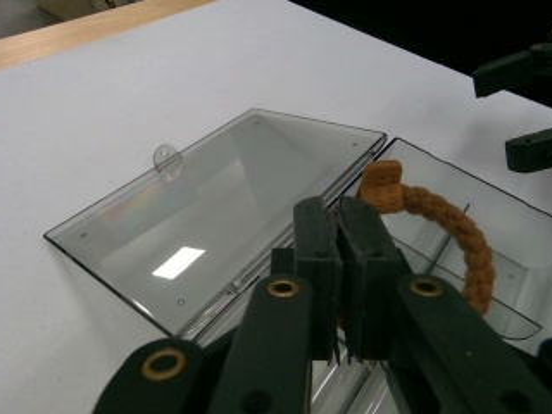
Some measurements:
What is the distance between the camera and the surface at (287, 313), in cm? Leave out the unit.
6.3
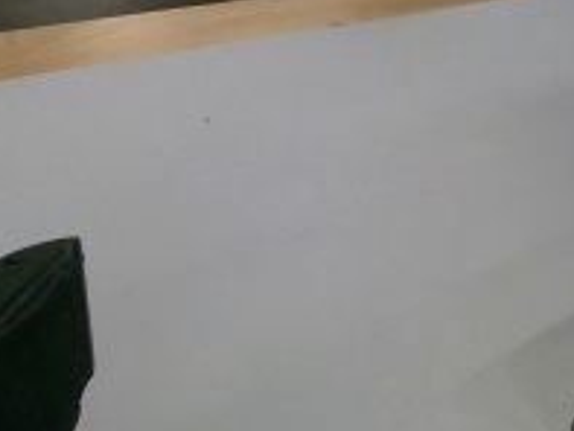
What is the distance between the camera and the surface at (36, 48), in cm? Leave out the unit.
41.7
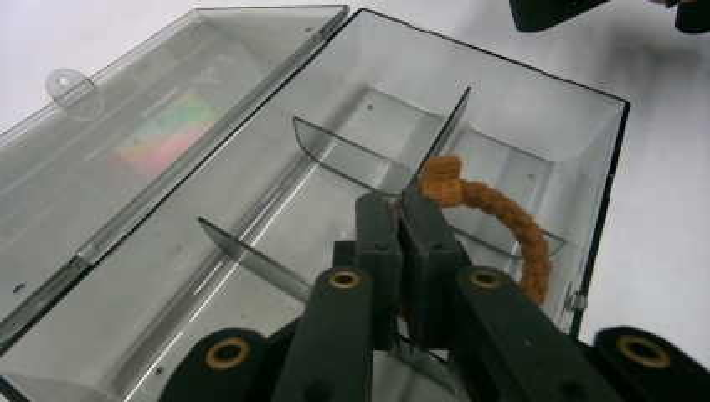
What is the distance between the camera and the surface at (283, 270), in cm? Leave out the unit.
12.4
